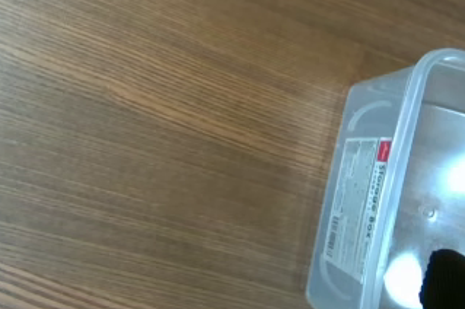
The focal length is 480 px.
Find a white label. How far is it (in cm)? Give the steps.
Pixel: (366, 152)
Endpoints: (344, 269), (369, 139)
Size in the image = √((369 - 344)² + (269 - 139)²) = 132 px
Physical size ≈ 7.7 cm
Depth = focal length · physical size / size in the image = 480 · 7.7 / 132 = 28.0 cm
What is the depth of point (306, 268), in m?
0.33
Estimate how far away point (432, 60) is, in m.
0.25
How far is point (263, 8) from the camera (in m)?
0.34
